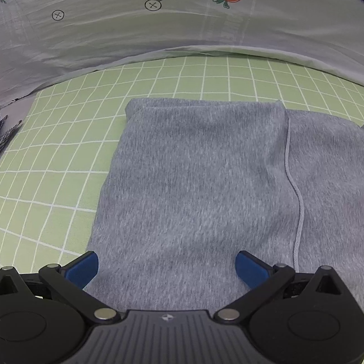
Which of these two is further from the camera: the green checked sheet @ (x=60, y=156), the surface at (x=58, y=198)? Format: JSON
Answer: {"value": "green checked sheet @ (x=60, y=156)"}
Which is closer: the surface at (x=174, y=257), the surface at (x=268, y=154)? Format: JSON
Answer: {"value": "surface at (x=174, y=257)"}
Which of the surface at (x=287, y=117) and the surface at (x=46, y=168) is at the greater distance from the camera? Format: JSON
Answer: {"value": "surface at (x=46, y=168)"}
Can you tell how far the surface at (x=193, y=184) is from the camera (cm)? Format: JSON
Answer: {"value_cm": 17.7}
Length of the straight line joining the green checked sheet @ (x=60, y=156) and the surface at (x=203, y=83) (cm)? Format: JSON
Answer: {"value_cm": 22.6}
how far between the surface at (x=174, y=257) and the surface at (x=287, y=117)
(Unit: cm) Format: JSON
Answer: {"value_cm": 18.4}
